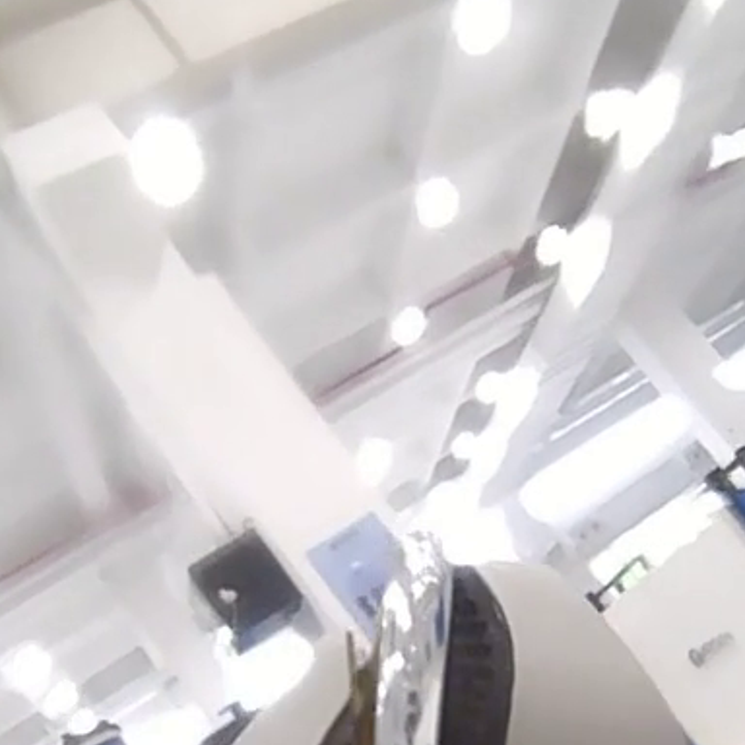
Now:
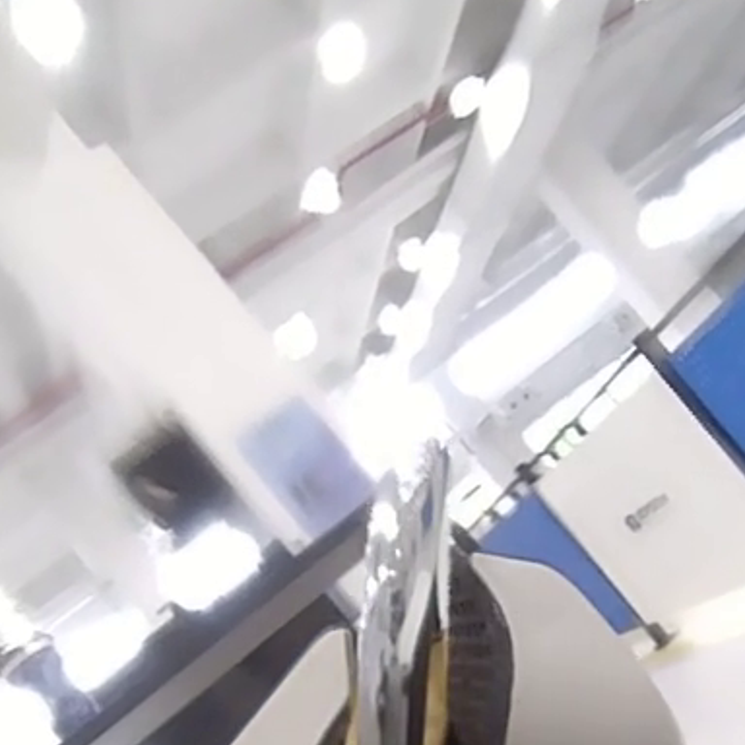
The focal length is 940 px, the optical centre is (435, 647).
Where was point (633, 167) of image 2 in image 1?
[710, 319]
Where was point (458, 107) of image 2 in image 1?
[544, 256]
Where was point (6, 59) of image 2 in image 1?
[128, 192]
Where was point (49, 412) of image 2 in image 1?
[134, 514]
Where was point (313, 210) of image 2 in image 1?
[399, 342]
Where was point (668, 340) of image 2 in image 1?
[738, 480]
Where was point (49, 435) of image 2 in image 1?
[132, 536]
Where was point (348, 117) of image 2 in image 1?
[438, 260]
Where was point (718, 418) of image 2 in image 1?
out of view
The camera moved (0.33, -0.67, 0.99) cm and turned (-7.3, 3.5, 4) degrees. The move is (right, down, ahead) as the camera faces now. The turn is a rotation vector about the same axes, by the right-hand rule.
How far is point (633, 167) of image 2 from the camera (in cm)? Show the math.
Match in image 1: (710, 319)
Lens distortion: small
Corrected for the turn = (710, 319) rotated by (7.3, -3.5, -4) degrees = (634, 167)
Disparity in x = 634 - 633 = 1 px, too small to triangulate
Depth by eye ≈ 538.2 cm
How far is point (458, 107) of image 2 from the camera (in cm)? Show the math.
Match in image 1: (544, 256)
Lens distortion: too large to triangulate
Depth by eye ≈ 462.6 cm
